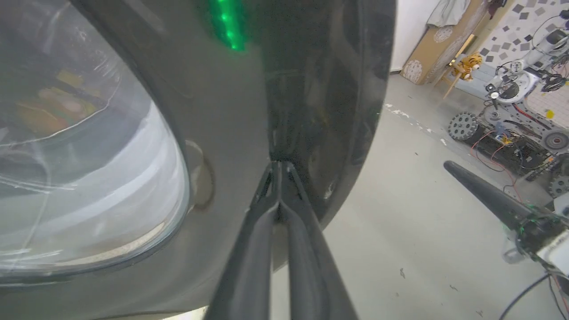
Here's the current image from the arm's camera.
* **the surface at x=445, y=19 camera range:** 251.1 centimetres
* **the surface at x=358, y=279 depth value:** 62.8 centimetres
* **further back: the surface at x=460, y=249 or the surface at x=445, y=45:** The surface at x=445, y=45
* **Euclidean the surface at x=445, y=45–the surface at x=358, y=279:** 332.9 centimetres
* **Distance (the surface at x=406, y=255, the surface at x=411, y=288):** 11.3 centimetres
